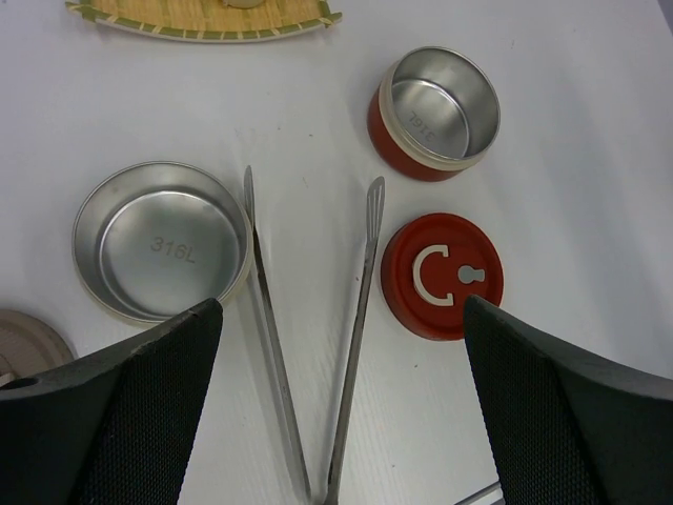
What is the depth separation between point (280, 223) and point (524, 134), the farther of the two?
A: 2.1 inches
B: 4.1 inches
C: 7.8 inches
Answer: B
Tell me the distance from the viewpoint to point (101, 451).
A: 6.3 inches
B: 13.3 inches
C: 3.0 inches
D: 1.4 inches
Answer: C
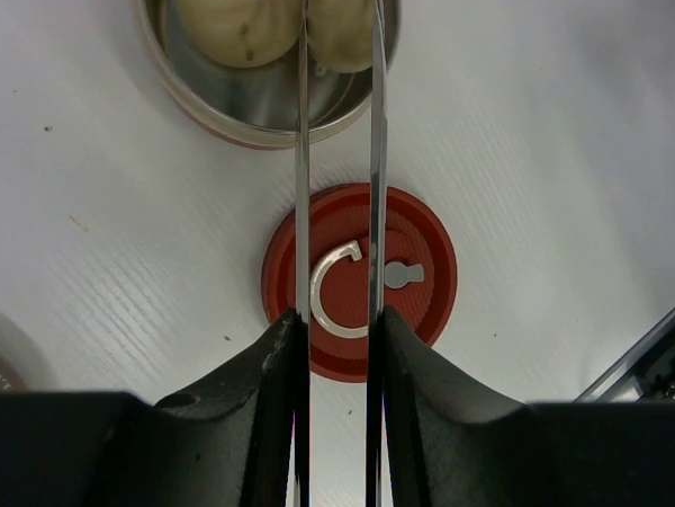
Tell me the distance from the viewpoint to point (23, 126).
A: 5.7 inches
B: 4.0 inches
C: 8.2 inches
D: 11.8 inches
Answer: C
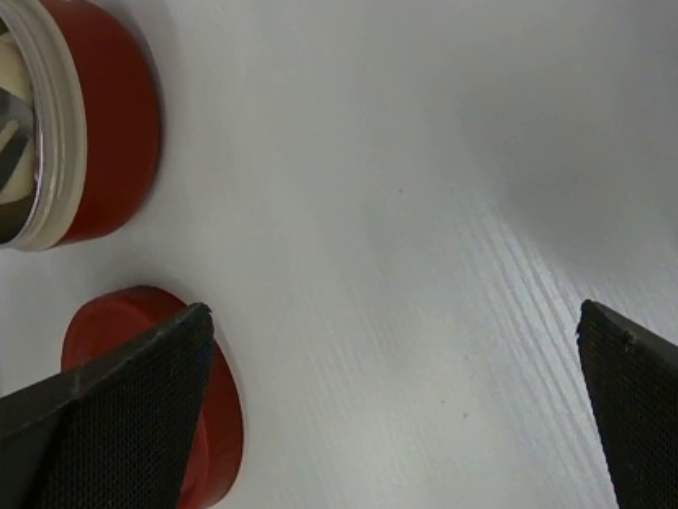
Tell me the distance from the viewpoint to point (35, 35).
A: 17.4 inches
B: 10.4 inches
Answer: B
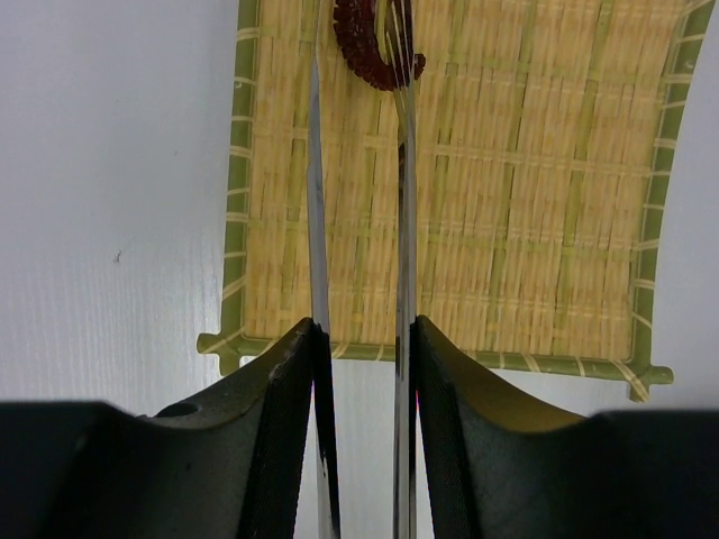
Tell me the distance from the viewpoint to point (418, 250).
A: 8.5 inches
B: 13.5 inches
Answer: A
